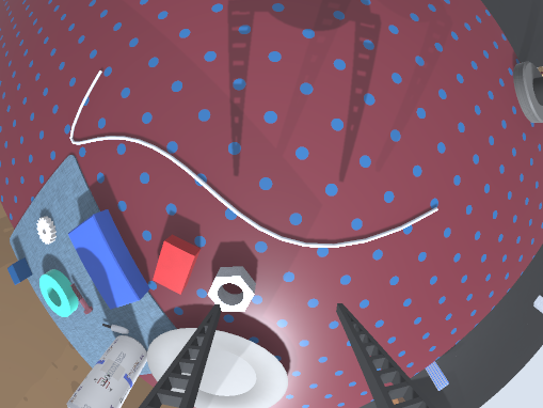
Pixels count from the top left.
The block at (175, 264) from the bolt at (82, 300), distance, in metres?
About 0.175 metres.

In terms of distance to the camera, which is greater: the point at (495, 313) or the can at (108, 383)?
The point at (495, 313).

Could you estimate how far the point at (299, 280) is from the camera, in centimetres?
About 22.2 centimetres.

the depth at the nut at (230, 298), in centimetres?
About 21.7 centimetres.

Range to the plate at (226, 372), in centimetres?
About 24.2 centimetres.

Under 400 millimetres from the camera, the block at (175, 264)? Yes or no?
Yes.

